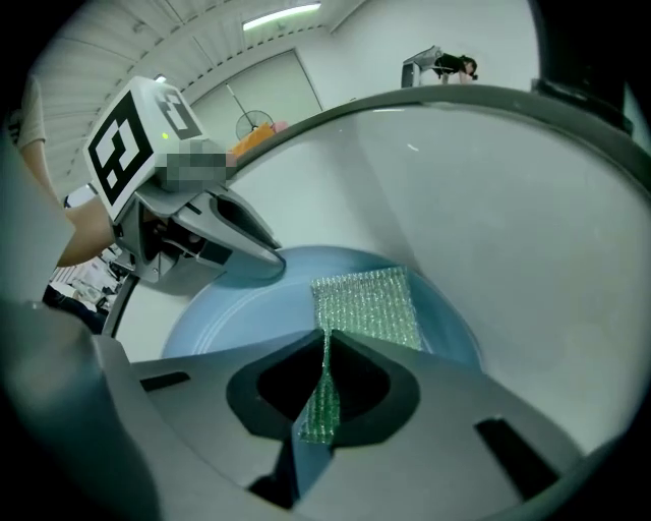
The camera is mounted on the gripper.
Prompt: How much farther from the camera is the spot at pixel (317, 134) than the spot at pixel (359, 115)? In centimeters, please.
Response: approximately 4.1 cm

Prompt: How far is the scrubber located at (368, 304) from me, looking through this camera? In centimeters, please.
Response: approximately 11.7 cm

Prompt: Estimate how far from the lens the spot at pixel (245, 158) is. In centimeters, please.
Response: approximately 17.0 cm

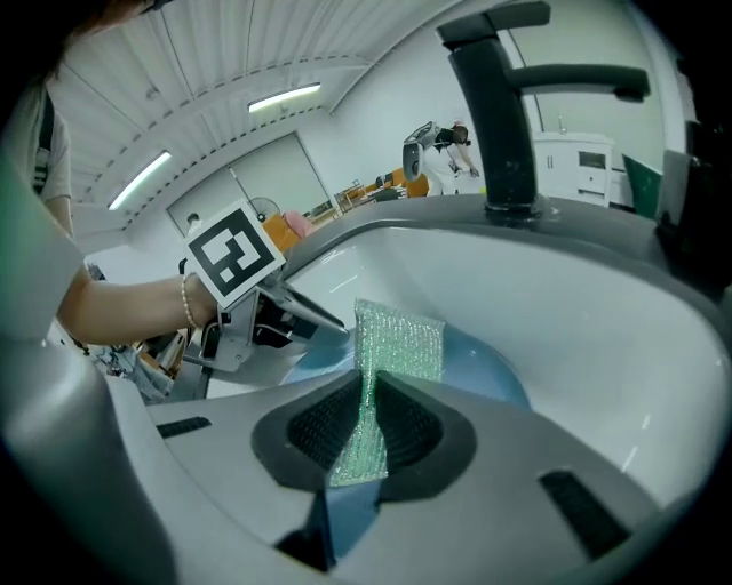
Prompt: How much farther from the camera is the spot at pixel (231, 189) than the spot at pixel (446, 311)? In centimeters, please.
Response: approximately 261.6 cm

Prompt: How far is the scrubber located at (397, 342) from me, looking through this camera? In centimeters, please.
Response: approximately 12.5 cm

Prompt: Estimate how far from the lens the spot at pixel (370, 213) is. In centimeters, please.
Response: approximately 33.7 cm

